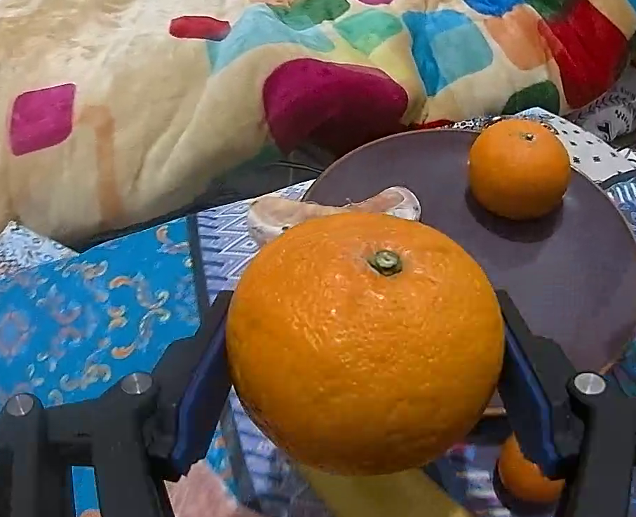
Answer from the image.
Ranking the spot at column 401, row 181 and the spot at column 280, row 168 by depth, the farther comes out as the spot at column 280, row 168.
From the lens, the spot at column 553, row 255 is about 0.219m away.
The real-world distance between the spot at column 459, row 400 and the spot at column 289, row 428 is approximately 0.035m.
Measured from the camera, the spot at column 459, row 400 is 0.081m away.
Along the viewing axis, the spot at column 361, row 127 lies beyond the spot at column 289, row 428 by 0.328m.
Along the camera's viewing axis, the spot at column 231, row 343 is 0.096m out.
